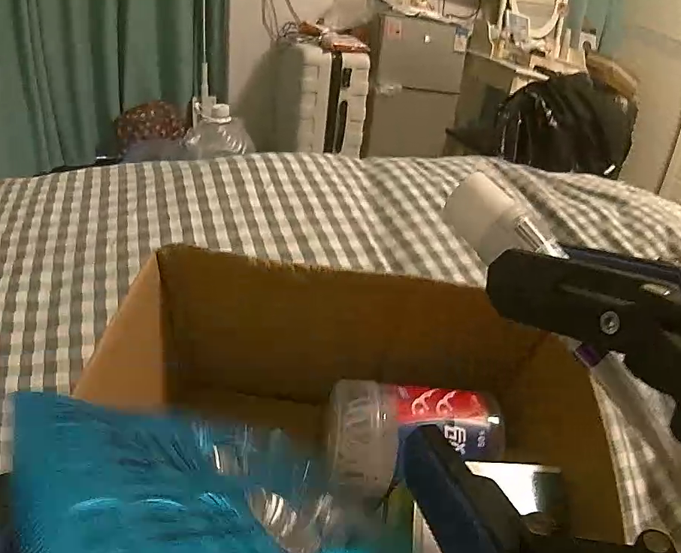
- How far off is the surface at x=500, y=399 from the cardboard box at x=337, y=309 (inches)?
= 5
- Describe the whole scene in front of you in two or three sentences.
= You are looking across a bed with a checked cover in a bedroom, with an open brown box close to you and your black gripper parts at the right and bottom. A shiny blue item is at the lower left, and a white-capped object is near the gripper on the right. In the background are green curtains, a pale suitcase, a grey fridge, a dressing table with a mirror and something black and shiny.
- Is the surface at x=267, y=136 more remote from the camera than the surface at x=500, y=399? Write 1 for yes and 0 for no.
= 1
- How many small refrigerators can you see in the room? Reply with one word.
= One
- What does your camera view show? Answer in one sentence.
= An open cardboard box holding a few items, including a clear container with a red and blue label, sits by a checked bedspread, with black gripper parts and a shiny blue item in the foreground.
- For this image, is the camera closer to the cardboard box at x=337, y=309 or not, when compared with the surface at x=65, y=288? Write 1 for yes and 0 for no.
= 1
